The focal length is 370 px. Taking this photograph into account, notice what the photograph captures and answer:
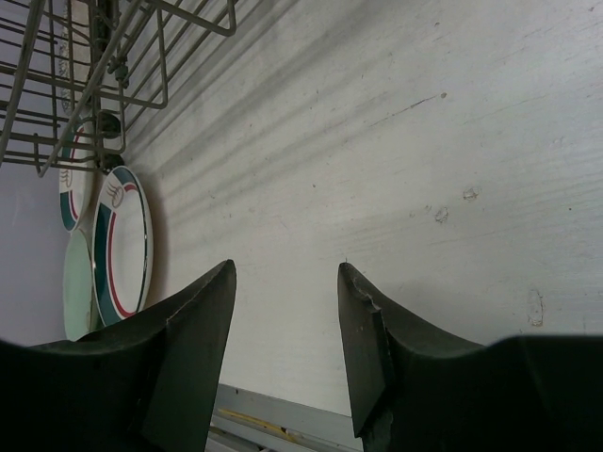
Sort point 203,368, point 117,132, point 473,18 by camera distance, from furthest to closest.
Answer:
point 117,132, point 473,18, point 203,368

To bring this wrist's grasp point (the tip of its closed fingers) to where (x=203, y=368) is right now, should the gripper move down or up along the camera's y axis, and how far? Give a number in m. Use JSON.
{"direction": "down", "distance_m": 0.021}

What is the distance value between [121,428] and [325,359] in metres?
0.164

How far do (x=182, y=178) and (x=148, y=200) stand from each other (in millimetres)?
88

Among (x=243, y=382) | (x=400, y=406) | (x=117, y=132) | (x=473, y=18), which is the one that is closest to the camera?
(x=400, y=406)

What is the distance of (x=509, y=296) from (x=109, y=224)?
49.0 centimetres

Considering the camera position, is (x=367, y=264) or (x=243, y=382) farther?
(x=243, y=382)

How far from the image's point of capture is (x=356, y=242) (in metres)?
0.200

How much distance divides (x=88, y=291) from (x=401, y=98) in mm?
582

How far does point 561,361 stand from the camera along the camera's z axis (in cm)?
3.3

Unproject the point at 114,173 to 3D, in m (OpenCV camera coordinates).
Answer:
(-0.228, -0.070, 0.445)

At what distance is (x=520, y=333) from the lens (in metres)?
0.144

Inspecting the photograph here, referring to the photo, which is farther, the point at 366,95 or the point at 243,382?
the point at 243,382

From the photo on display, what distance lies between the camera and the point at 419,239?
0.565 feet

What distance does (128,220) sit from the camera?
45.5 centimetres

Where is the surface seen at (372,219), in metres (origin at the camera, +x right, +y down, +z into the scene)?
(0.037, -0.006, 0.193)

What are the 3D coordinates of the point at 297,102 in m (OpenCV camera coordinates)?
(-0.003, -0.084, 0.239)

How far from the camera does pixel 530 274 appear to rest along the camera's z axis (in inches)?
5.43

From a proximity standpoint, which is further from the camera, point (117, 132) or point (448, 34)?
point (117, 132)

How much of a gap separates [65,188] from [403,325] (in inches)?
30.12

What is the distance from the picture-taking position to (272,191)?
0.255 metres

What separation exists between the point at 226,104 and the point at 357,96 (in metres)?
0.140

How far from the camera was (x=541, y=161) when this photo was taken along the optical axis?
136 mm

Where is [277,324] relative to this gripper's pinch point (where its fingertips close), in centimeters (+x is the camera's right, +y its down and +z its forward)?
(-1.0, 4.6, 9.9)

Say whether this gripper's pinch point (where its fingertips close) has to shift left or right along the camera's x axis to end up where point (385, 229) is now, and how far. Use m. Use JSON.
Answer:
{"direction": "right", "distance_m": 0.049}

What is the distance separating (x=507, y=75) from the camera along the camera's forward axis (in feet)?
0.478

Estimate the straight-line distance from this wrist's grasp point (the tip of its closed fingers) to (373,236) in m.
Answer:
0.062
